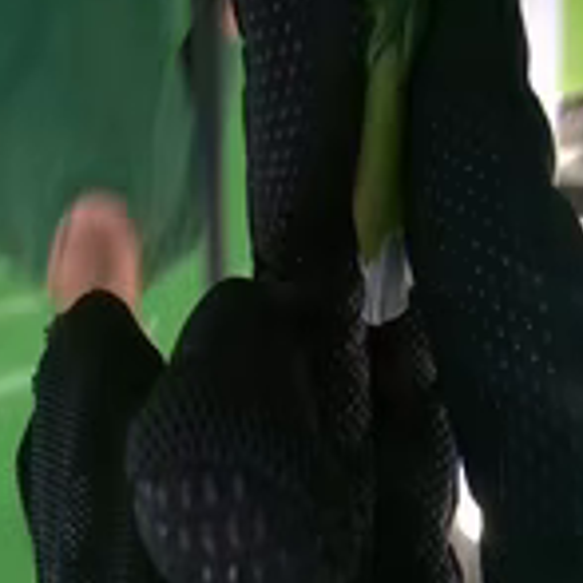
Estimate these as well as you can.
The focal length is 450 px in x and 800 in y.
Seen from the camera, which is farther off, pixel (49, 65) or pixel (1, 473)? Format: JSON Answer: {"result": "pixel (1, 473)"}
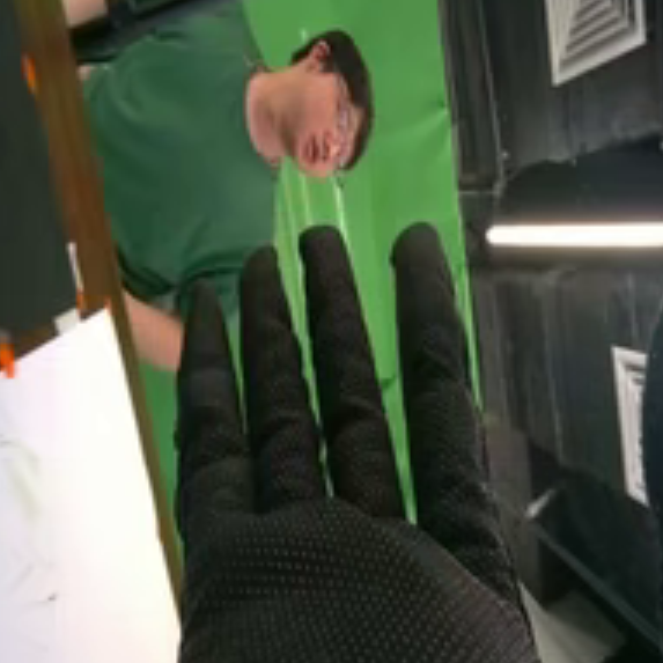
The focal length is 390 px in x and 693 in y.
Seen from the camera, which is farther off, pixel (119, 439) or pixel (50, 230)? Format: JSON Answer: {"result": "pixel (119, 439)"}
